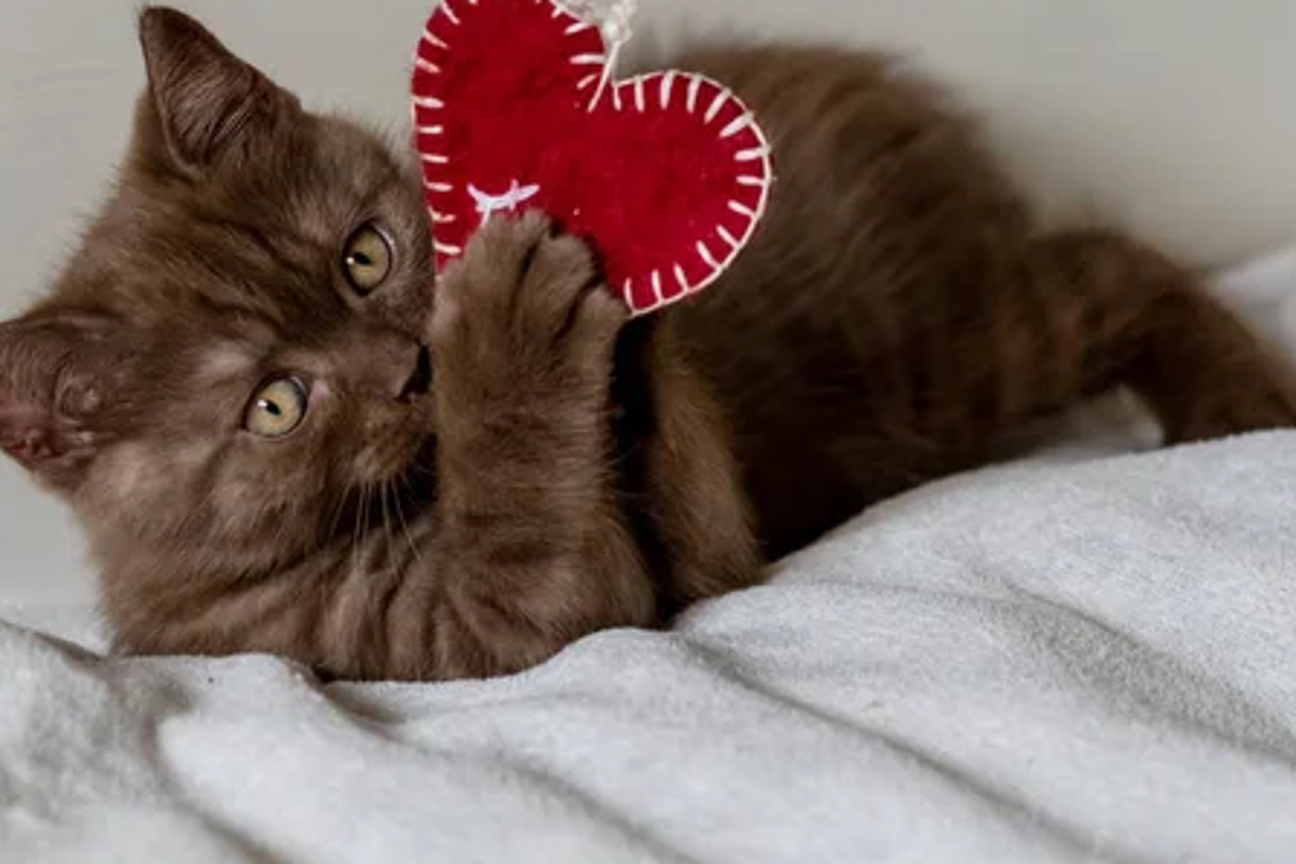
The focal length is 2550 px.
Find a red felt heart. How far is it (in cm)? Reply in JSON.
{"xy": [581, 137], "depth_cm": 48.8}
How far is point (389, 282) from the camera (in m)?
0.545
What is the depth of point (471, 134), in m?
0.496
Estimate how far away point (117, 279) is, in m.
0.543
